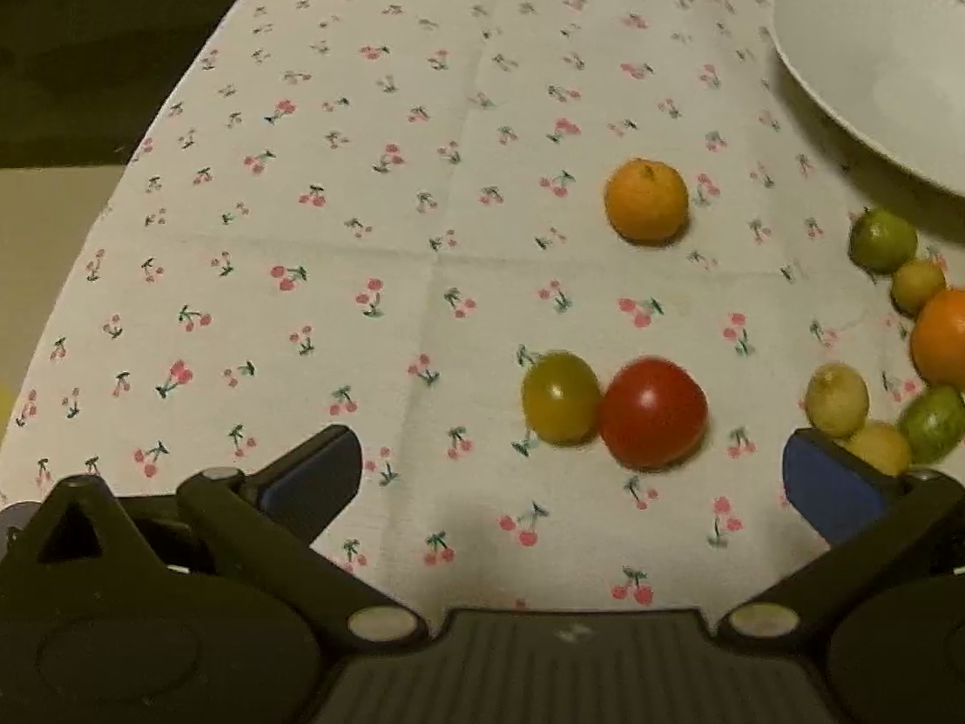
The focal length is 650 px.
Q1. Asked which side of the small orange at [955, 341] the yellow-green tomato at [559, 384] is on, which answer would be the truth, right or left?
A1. Left.

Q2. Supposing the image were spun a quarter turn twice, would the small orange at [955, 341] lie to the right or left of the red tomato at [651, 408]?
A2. Left.

